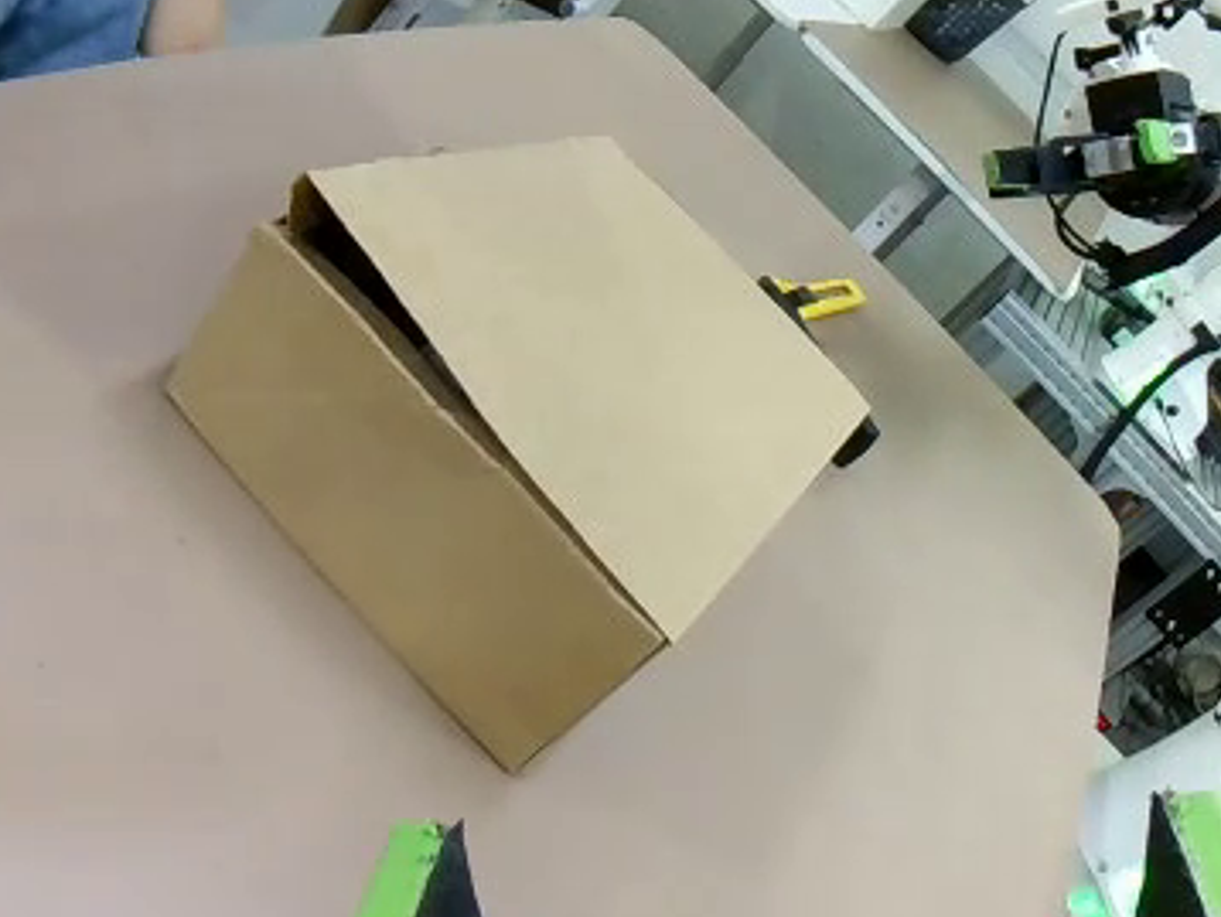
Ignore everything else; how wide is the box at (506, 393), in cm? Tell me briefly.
19.2 cm wide.

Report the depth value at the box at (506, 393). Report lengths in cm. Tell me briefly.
It's roughly 38.4 cm from the lens.

